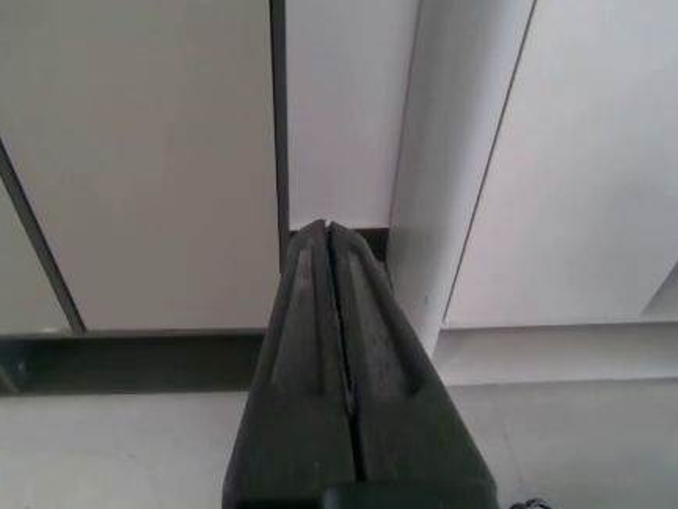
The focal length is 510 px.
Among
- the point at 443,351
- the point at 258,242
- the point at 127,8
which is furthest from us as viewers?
the point at 443,351

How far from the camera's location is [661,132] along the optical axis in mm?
514

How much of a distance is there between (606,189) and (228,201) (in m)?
0.39

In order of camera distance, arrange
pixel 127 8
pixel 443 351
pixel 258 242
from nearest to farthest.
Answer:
1. pixel 127 8
2. pixel 258 242
3. pixel 443 351

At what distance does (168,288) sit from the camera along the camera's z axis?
578 millimetres

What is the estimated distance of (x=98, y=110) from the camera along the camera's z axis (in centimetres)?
42.6

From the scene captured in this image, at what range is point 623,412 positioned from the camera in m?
0.77

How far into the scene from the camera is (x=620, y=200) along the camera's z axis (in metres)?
0.56

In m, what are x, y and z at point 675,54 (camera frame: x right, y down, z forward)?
(0.281, -0.168, 0.461)

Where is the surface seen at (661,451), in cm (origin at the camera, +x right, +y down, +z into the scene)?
(43.5, 26.8, 73.6)

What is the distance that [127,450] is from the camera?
66.3cm

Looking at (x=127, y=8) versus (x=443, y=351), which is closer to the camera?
(x=127, y=8)

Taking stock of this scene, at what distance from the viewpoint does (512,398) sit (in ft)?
2.53

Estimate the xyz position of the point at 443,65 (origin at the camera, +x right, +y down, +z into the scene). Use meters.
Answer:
(0.114, -0.211, 0.588)

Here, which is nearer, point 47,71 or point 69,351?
point 47,71

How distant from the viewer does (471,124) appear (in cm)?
51.2

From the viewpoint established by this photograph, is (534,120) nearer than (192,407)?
Yes

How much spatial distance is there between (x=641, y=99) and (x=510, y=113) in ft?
0.37

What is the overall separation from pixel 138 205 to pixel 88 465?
384 millimetres

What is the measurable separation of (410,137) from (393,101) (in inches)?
2.74

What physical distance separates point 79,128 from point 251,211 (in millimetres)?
179

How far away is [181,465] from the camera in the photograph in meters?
0.66

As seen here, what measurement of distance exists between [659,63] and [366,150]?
0.42 meters
